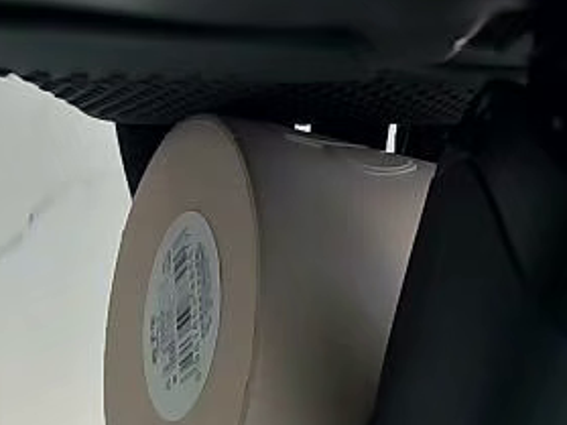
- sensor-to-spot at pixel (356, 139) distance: 11.0 cm
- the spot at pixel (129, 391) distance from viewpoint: 10.4 cm
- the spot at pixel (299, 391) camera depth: 7.9 cm
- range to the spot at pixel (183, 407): 8.9 cm
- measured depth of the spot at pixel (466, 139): 6.4 cm
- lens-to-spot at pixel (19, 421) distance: 69.8 cm
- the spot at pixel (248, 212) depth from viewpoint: 8.3 cm
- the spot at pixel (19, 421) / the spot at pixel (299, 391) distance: 71.9 cm
